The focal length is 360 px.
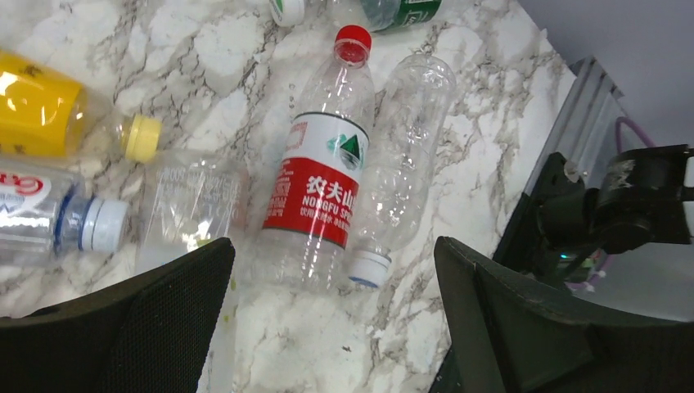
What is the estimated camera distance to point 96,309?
0.244ft

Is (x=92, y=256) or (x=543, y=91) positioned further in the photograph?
(x=543, y=91)

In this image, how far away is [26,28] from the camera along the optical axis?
235mm

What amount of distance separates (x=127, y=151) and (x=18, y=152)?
5.4cm

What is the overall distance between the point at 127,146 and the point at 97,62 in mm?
82

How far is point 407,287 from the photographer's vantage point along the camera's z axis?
333mm

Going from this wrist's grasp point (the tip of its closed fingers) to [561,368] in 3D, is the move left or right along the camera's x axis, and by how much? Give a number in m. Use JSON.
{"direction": "right", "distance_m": 0.047}

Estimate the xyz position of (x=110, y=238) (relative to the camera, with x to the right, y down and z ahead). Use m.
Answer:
(-0.137, 0.021, 0.200)

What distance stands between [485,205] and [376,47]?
210 millimetres

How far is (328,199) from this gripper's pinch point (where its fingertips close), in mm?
95

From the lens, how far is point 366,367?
0.300 metres

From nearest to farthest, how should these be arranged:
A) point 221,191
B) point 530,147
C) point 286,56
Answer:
point 221,191 < point 286,56 < point 530,147

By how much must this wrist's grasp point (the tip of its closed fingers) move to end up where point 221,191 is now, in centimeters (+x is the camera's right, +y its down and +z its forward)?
(-7.0, -2.4, 6.3)

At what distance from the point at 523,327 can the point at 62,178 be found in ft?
0.750

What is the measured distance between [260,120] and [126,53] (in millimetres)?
106

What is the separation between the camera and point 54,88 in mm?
195

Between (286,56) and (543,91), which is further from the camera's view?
(543,91)

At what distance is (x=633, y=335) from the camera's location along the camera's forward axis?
0.162 feet

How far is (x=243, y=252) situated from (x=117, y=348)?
7.94 inches

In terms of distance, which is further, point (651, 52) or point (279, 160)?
point (651, 52)

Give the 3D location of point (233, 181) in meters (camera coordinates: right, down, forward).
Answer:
(-0.072, -0.012, 0.219)

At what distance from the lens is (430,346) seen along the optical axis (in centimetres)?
33.3

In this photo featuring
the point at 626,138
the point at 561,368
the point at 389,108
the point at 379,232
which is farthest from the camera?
the point at 626,138

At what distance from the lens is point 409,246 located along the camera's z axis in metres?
0.342

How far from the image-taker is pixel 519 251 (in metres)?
0.402

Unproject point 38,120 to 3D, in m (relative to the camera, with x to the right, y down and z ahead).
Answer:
(-0.169, -0.043, 0.190)

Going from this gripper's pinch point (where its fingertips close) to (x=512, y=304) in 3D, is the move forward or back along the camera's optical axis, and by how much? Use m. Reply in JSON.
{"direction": "back", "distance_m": 0.065}
